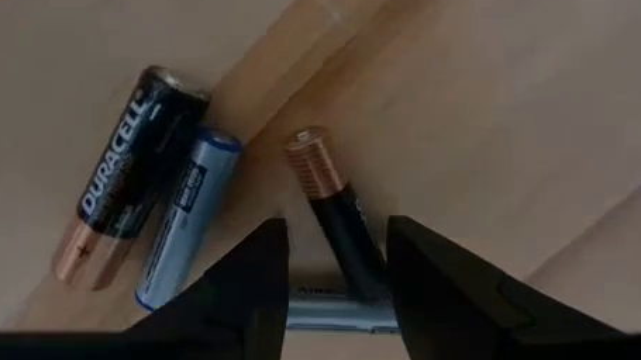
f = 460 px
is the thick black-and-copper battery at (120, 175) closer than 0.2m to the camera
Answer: yes
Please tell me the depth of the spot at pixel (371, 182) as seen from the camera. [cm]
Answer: around 10.1cm
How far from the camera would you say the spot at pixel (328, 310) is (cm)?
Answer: around 10.6cm
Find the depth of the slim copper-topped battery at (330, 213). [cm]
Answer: around 9.7cm
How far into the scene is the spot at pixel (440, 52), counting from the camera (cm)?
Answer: around 9.3cm
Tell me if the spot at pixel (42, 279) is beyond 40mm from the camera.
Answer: yes
